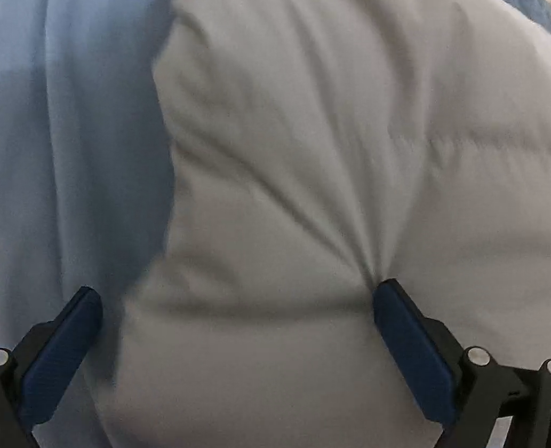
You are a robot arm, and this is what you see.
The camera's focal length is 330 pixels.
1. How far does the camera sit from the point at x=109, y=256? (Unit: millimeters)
~111mm
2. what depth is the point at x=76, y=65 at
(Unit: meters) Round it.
~0.13m
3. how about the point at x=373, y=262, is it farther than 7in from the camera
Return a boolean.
false
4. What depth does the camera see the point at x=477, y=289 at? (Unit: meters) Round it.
~0.12m
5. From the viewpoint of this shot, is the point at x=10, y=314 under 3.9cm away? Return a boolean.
false
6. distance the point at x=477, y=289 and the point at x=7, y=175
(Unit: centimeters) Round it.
~20cm
